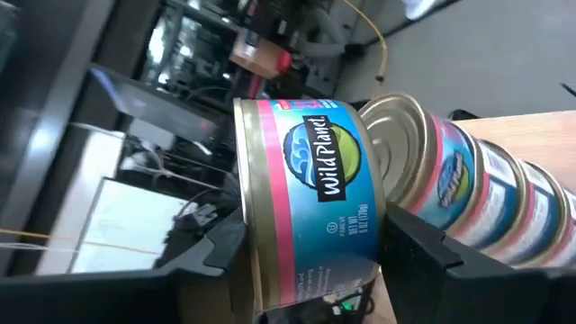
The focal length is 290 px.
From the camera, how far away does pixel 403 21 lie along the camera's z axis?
242.4 cm

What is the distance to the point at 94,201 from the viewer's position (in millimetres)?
2767

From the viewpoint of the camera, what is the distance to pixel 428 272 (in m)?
0.066

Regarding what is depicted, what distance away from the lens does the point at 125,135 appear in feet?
9.832

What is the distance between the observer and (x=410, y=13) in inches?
89.62

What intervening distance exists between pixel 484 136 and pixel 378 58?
251.9 cm

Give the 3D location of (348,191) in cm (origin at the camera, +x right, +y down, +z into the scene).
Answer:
(1.6, 0.8, 8.8)

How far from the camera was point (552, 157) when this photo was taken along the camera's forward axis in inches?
9.20

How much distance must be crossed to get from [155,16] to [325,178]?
358.8cm

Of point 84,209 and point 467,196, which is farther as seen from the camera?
point 84,209

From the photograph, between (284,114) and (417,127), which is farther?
(417,127)

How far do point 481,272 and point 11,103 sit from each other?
3.683 meters

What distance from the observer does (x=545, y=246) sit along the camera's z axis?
0.186m

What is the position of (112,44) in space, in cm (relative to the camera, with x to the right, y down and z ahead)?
(-181.3, -118.3, 288.1)

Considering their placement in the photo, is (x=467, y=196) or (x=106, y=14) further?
(x=106, y=14)

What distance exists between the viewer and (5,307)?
0.036 m

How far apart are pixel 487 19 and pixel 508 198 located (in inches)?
76.83

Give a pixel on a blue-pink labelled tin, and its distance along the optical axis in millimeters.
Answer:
(310, 198), 85 millimeters
